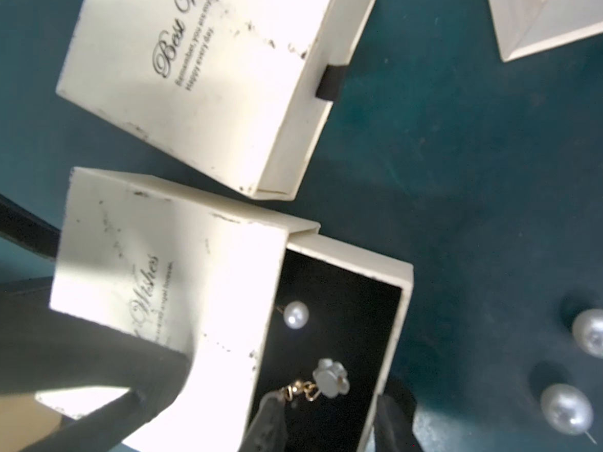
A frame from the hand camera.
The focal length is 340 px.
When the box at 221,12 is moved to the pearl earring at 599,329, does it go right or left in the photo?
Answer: Right
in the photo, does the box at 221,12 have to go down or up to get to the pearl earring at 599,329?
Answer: Down
